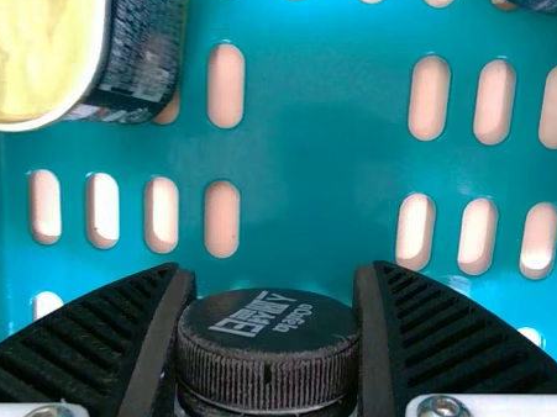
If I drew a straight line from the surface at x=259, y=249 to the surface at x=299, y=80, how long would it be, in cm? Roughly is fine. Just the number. 5
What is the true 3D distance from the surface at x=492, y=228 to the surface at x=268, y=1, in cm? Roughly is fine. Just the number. 9
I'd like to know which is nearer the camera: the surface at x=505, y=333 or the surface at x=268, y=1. surface at x=505, y=333
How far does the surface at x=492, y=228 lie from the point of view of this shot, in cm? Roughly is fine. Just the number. 13
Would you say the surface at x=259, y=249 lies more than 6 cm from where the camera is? Yes.
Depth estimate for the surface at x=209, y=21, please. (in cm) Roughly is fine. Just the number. 13
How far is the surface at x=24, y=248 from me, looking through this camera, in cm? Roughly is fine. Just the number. 15
